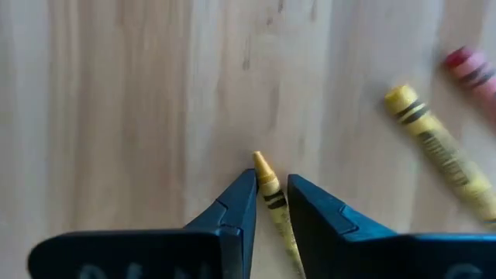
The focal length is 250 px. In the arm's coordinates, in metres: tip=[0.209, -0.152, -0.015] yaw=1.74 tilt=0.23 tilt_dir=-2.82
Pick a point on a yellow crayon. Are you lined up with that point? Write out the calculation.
Yellow crayon: at (267, 182)
Going straight down, the gripper lands at: (276, 183)
Error right in the picture ≈ -0.004 m
Error up in the picture ≈ 0.003 m
Picture right, in the arm's axes = (cos(yaw), sin(yaw)) = (cos(1.74), sin(1.74)) = (-0.168, 0.986)
Picture up, in the arm's axes = (-sin(yaw), cos(yaw)) = (-0.986, -0.168)
Move = error right · picture right + error up · picture up = -0.004 · (-0.168, 0.986) + 0.003 · (-0.986, -0.168) = (-0.002, -0.004) m
Goal = tip + move = (0.209, -0.152) + (-0.002, -0.004) = (0.207, -0.156) m
Length of the move = √((-0.002)² + (-0.004)²) = 0.004 m
Lined up (within 0.02 m)? 0.004 < 0.02, so yes
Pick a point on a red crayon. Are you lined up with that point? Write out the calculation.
Red crayon: at (469, 66)
Going straight down, the gripper lands at: (276, 183)
Error right in the picture ≈ 0.074 m
Error up in the picture ≈ 0.049 m
Picture right, in the arm's axes = (cos(yaw), sin(yaw)) = (cos(1.74), sin(1.74)) = (-0.168, 0.986)
Picture up, in the arm's axes = (-sin(yaw), cos(yaw)) = (-0.986, -0.168)
Move = error right · picture right + error up · picture up = 0.074 · (-0.168, 0.986) + 0.049 · (-0.986, -0.168) = (-0.061, 0.065) m
Goal = tip + move = (0.209, -0.152) + (-0.061, 0.065) = (0.148, -0.087) m
Length of the move = √((-0.061)² + 0.065²) = 0.089 m
Lined up (within 0.02 m)? 0.089 ≥ 0.02, so no
